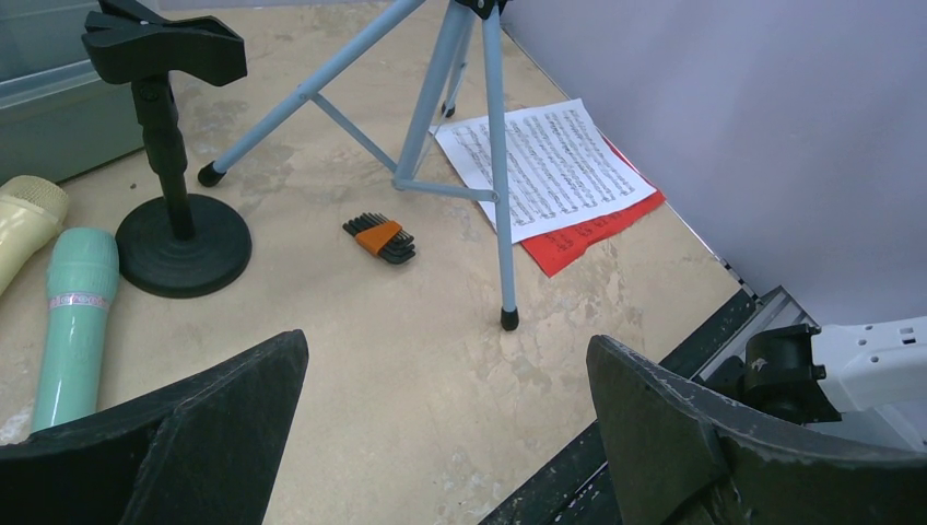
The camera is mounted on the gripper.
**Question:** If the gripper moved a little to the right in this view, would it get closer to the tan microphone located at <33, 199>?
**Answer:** No.

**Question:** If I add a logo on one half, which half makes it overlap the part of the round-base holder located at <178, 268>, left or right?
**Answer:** Left.

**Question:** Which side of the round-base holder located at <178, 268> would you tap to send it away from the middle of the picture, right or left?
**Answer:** Right.

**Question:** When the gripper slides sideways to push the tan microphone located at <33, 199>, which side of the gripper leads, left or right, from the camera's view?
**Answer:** Left.

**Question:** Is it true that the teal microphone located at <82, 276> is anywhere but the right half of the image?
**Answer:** Yes.

